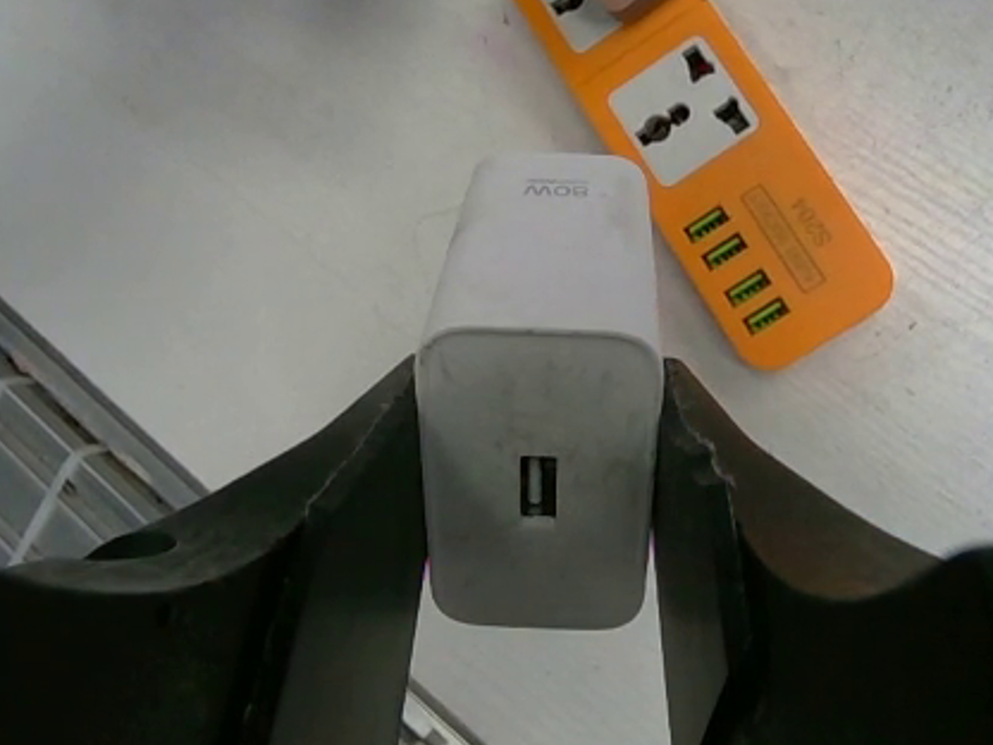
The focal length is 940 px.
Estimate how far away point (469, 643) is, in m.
0.312
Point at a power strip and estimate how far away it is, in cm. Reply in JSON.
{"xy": [772, 247], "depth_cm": 26.4}
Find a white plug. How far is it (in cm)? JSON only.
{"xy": [540, 368], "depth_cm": 11.8}
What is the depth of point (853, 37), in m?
0.293
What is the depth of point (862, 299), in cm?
25.9
